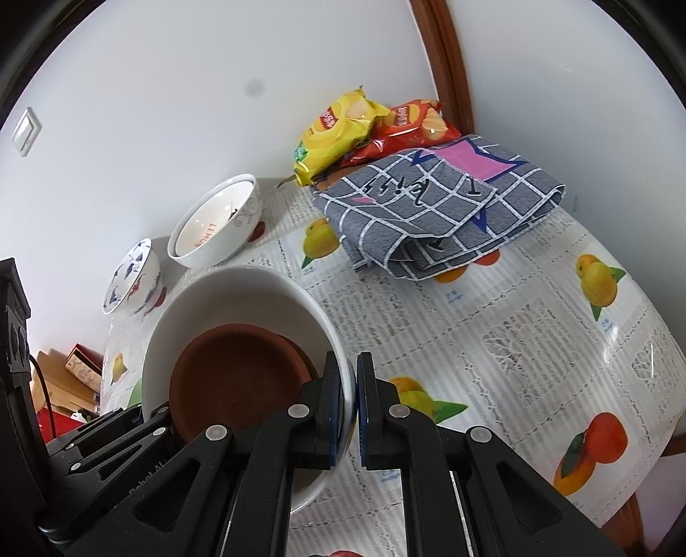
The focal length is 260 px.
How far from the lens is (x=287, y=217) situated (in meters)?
0.405

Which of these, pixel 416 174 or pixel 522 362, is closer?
pixel 522 362

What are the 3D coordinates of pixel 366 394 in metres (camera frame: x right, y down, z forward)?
(0.006, 0.035, 0.086)

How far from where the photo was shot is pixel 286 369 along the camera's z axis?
113 mm

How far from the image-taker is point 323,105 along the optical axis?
1.354ft

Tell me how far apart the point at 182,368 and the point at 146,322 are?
43.6 cm

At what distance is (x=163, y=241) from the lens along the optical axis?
0.478 m

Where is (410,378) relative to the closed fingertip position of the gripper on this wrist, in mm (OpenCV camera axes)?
(52, 38, 87)

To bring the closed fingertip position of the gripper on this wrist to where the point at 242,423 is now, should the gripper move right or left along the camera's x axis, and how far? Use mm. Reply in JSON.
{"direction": "left", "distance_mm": 52}

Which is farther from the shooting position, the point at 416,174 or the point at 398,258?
the point at 416,174

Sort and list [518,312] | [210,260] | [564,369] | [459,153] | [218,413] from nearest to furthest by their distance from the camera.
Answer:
[218,413]
[564,369]
[518,312]
[459,153]
[210,260]

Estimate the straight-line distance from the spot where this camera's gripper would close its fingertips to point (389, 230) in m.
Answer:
0.135

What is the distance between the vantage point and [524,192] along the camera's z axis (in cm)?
23.2

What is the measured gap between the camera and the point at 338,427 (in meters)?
0.079

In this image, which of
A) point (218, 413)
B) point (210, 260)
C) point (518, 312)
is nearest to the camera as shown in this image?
point (218, 413)

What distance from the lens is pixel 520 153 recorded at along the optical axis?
15.22 inches

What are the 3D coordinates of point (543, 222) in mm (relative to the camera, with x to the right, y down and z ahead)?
(232, -83, 244)

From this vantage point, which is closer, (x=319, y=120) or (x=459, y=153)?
(x=459, y=153)

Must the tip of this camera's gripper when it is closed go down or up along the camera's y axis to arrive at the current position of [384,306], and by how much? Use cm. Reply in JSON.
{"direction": "up", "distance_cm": 2.3}

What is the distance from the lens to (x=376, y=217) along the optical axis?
0.245 m

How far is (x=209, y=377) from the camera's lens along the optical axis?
112mm

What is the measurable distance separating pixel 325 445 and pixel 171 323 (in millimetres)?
114

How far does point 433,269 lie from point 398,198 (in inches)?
4.15

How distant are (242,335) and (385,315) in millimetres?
165

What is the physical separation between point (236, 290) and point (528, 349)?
0.752 feet

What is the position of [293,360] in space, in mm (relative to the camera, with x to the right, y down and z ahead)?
(-24, 30, 111)

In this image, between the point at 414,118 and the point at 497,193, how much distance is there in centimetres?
18.7
